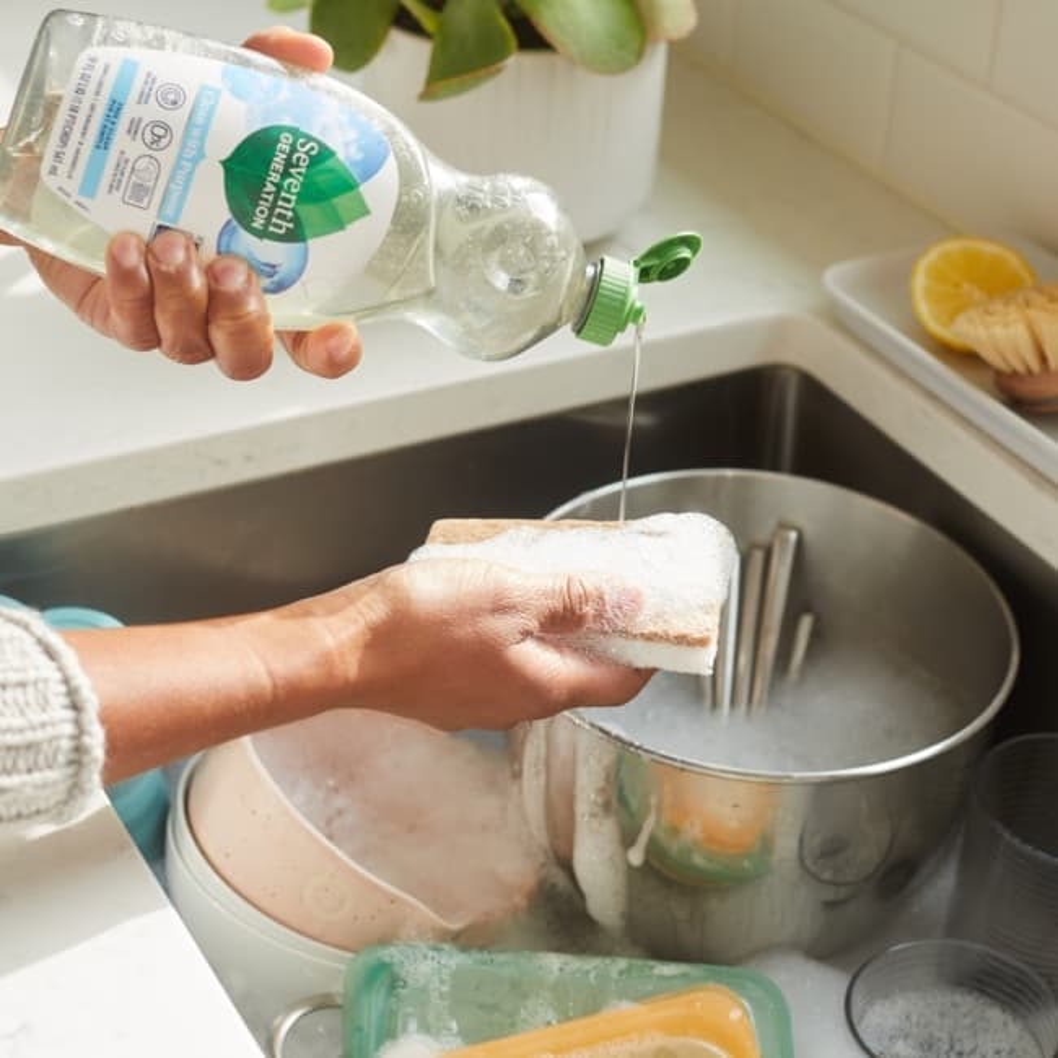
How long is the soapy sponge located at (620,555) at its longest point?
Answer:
~0.118 meters
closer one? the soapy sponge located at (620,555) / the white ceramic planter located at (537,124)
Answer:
the soapy sponge
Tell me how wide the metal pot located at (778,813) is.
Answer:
~0.206 meters
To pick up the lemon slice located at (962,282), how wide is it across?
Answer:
~0.054 meters
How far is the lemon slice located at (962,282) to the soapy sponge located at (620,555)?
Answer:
~0.256 meters
